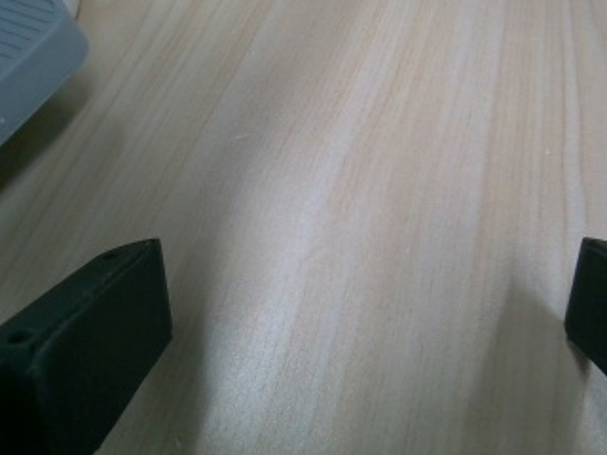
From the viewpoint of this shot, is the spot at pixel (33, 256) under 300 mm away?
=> yes
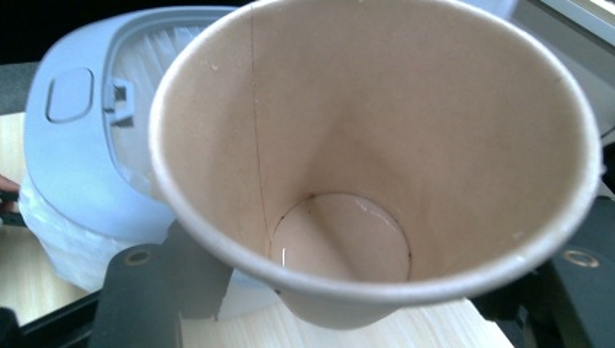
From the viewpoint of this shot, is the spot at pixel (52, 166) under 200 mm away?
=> yes
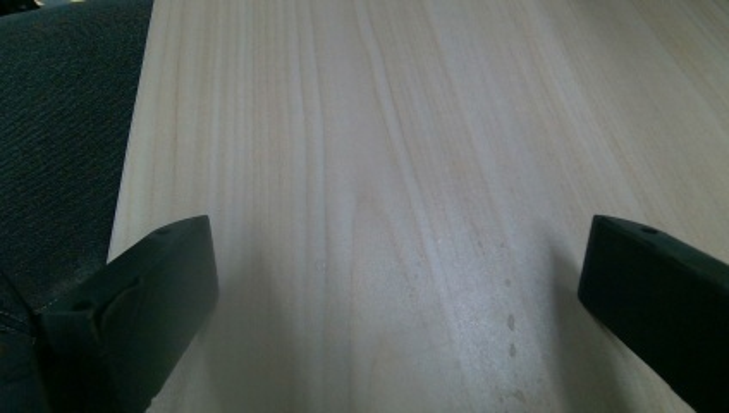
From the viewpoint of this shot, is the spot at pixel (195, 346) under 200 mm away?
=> yes
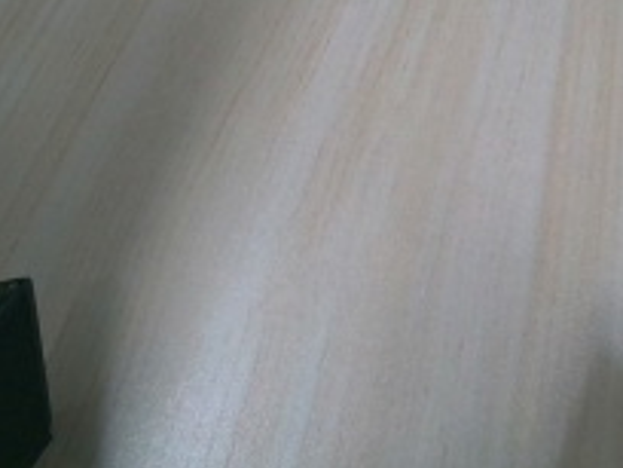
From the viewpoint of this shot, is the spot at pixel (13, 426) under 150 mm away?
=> yes
